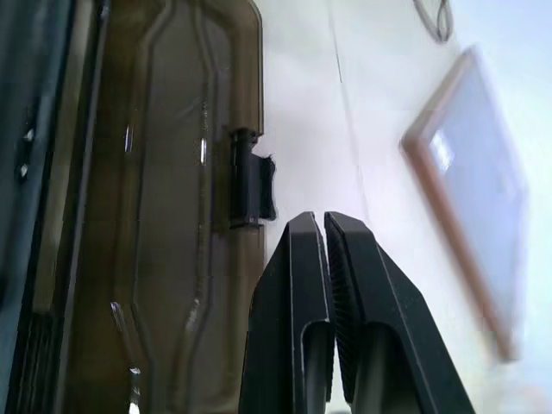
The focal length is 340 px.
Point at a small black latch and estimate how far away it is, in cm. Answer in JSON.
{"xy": [252, 203], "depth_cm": 17.5}
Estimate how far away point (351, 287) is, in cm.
6.5
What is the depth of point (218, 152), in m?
0.173
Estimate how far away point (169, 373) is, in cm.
12.7
